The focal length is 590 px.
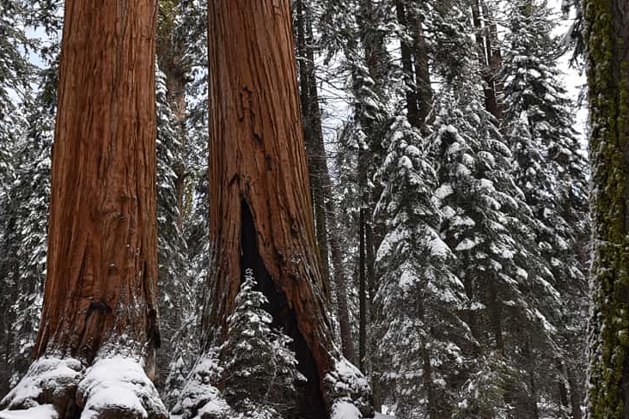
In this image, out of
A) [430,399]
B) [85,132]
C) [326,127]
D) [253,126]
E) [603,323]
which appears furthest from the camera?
[326,127]

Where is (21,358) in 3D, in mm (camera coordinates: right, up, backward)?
(-5967, -3064, -11600)

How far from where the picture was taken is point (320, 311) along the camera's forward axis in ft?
20.7

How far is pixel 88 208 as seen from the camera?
5074mm

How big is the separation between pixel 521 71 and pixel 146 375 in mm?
17284

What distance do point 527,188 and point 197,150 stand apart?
948 centimetres

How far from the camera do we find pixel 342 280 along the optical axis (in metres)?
13.5

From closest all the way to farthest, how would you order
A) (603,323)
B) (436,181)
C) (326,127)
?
(603,323) → (436,181) → (326,127)

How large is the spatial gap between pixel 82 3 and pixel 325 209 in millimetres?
7931

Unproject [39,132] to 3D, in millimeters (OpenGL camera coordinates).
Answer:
(-6740, 1869, -13631)

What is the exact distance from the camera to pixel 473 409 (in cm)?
794

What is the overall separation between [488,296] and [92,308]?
27.7 ft

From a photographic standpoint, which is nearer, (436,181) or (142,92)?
(142,92)

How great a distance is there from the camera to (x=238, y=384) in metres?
5.43

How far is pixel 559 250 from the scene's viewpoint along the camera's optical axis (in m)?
17.3

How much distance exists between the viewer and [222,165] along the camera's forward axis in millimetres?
6807

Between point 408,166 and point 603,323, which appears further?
point 408,166

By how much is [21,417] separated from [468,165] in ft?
30.0

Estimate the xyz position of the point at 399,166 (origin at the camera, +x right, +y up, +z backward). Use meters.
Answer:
(1.39, 0.74, -10.28)

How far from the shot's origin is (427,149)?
461 inches

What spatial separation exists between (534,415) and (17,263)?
12.4 meters

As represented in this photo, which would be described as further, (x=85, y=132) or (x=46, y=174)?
(x=46, y=174)

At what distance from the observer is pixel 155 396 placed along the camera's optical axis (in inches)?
173
